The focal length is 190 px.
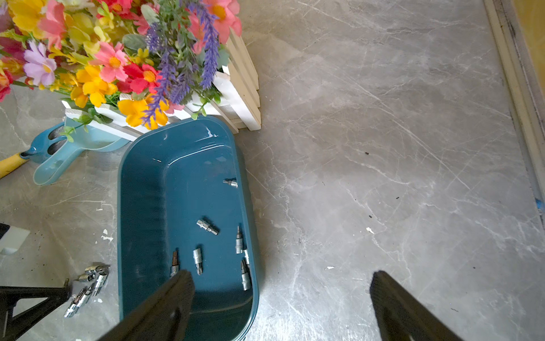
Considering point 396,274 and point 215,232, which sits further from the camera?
point 215,232

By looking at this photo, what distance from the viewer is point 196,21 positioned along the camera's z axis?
122mm

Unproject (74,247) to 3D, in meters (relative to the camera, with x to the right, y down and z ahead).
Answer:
(-0.345, 0.120, 0.322)

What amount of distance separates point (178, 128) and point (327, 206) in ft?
0.736

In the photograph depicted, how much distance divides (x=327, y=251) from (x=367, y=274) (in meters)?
0.052

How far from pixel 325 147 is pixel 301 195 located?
7.3cm

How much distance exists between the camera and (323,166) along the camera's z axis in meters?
0.274

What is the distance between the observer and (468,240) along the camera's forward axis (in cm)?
22.6

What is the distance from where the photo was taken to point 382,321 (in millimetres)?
87

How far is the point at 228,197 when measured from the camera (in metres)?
0.287

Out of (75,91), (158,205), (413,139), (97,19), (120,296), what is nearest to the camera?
(97,19)

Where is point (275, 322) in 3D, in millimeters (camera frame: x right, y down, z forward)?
(-5, 182, 247)

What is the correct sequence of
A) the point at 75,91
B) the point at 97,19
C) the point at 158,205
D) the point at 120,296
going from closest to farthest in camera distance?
the point at 97,19 → the point at 75,91 → the point at 120,296 → the point at 158,205

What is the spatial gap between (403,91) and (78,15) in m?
0.357

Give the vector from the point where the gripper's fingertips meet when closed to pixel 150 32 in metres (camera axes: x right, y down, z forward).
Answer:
(-0.090, -0.140, 0.037)

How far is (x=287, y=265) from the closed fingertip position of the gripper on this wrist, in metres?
0.176

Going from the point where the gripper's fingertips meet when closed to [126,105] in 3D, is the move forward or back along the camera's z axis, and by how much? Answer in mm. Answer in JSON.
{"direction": "forward", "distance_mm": 54}

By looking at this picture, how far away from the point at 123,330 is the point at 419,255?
28.3 cm

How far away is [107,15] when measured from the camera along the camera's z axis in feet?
0.471

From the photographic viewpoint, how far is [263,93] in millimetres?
315

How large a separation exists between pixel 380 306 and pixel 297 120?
0.245m

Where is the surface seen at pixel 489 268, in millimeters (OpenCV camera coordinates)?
(239, 104, 217)

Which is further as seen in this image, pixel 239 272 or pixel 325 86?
pixel 325 86

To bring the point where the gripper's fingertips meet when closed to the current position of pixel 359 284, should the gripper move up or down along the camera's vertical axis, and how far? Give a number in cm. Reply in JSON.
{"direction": "down", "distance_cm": 8.0}

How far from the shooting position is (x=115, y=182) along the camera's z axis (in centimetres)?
33.4

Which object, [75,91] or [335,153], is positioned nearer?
[75,91]

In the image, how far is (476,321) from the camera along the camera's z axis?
211mm
